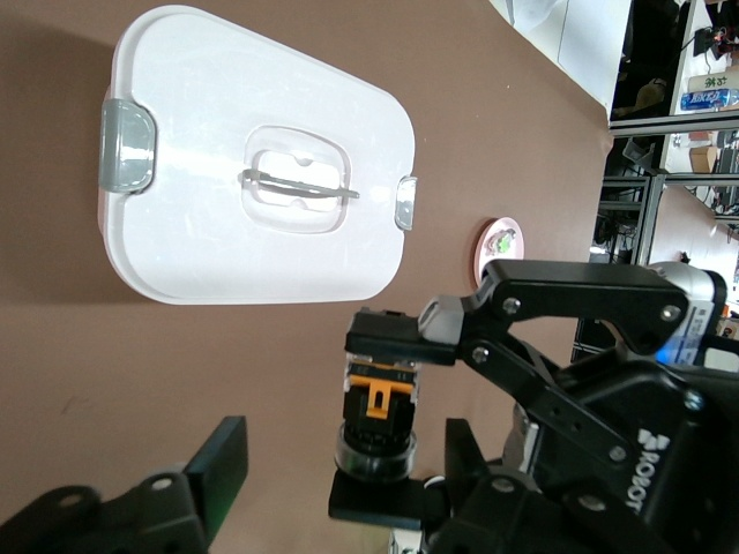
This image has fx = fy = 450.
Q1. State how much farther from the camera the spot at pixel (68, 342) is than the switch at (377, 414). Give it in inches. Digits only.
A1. 10.7

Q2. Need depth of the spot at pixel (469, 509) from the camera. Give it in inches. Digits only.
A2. 3.9

